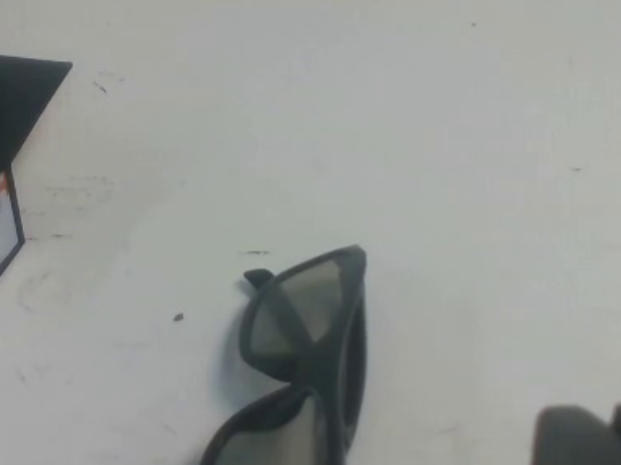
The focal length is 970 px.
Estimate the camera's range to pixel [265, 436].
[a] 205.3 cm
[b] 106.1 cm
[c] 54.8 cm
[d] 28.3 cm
d

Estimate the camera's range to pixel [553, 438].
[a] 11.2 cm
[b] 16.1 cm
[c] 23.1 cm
a

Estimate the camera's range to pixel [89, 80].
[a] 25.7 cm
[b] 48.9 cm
b

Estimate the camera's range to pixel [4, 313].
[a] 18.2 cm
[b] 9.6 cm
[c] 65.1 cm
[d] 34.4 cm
d

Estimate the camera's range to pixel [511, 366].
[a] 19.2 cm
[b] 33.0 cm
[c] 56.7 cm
b

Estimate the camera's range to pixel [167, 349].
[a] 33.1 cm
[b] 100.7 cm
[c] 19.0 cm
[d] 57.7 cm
a

